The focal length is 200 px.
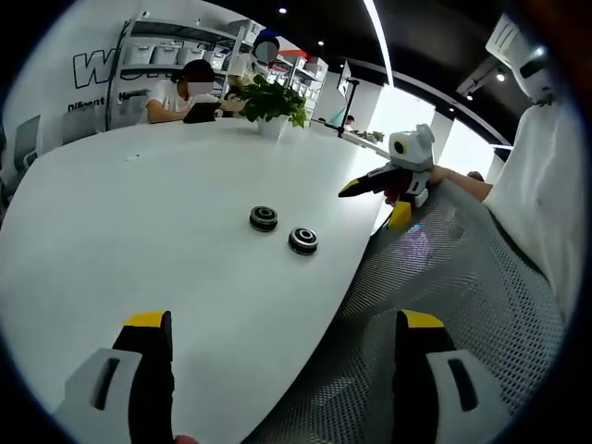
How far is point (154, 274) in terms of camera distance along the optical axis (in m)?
0.171

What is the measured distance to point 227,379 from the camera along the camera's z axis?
11.6 cm

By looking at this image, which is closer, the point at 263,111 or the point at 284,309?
the point at 284,309

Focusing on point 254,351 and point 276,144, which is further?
point 276,144

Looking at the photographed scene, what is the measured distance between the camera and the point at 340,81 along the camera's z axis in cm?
160.6

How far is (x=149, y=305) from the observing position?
0.467 feet

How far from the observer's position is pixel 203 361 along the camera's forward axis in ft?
0.402

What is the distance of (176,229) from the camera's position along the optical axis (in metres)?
0.236

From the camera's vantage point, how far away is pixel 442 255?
181mm

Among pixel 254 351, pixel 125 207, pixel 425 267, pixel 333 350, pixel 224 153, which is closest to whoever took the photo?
pixel 254 351

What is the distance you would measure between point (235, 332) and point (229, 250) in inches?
4.34

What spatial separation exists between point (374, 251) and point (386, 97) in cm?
600.7

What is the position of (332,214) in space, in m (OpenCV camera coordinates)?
(0.083, -0.021, 0.390)

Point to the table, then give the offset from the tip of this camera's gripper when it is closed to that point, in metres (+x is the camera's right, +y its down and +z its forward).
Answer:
[314, 185], offset (0.056, -0.160, 0.382)

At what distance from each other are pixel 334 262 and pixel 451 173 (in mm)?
289

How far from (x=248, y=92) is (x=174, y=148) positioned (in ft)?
1.625

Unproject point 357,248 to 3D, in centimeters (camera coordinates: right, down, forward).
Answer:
(11.2, 4.0, 31.7)

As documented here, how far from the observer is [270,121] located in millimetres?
831
